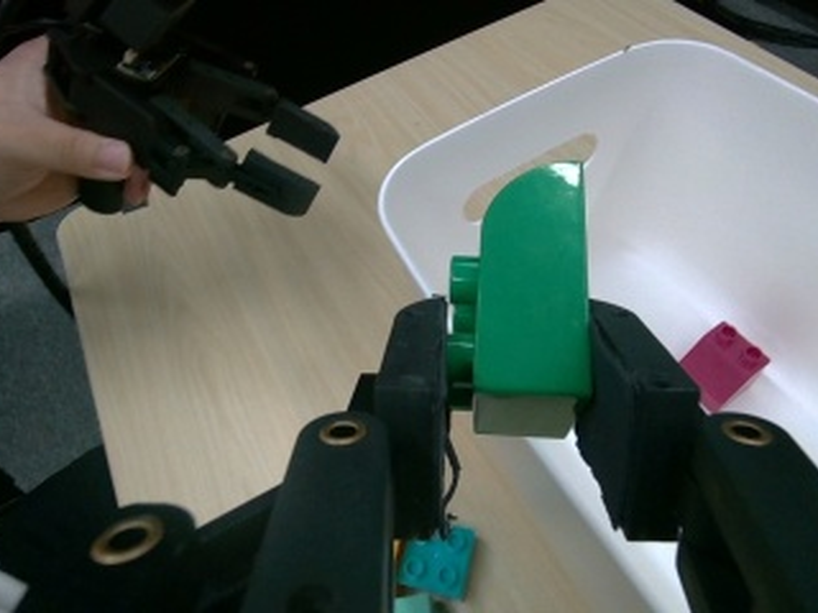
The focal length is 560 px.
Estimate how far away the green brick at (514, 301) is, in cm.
9.7
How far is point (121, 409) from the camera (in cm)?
35.0
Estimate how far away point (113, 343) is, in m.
0.38
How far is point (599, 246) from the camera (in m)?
0.36
